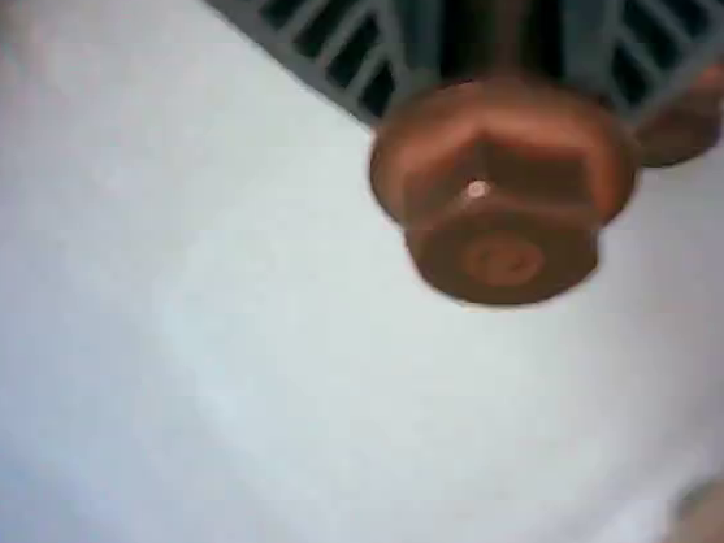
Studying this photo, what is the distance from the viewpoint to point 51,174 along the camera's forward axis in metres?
0.151

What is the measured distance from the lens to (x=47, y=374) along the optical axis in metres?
0.175

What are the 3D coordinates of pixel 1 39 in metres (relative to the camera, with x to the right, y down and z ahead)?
(-0.087, -0.056, 0.139)

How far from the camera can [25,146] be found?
149 millimetres

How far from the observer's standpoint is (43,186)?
0.153 meters

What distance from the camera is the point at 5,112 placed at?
0.478 ft

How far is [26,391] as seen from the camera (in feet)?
0.580

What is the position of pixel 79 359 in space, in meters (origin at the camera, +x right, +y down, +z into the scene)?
(-0.083, 0.026, 0.172)

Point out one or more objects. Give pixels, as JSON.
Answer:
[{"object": "copper bolt", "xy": [501, 195]}]

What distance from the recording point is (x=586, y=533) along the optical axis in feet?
0.636

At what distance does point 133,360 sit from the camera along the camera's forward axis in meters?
0.172
